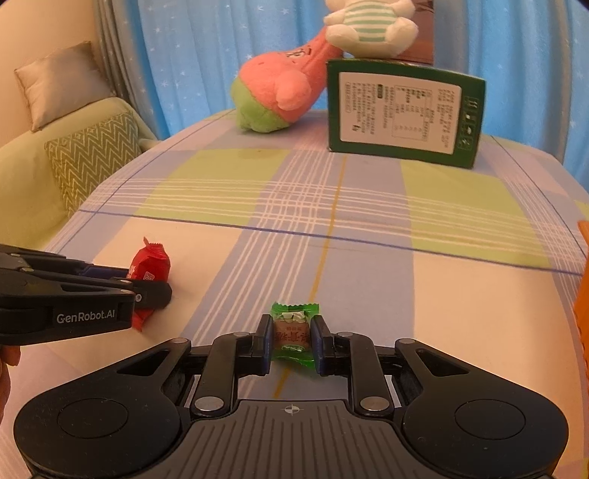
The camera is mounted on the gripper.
The surface at x=500, y=282 has a depth from the camera of 183 mm.
From the camera's viewpoint, the farther of the surface at x=283, y=326 and the surface at x=264, y=228 is the surface at x=264, y=228.
From the viewpoint of this photo, the surface at x=339, y=90 is 318 mm away.
The surface at x=85, y=122 is at a depth of 858 mm.
The distance between the lens and the surface at x=333, y=88 is 319 mm.
The scene depth at the surface at x=343, y=437 is 45 mm.
Taking depth into account, the surface at x=283, y=326 and the surface at x=343, y=437 are 91 mm apart.
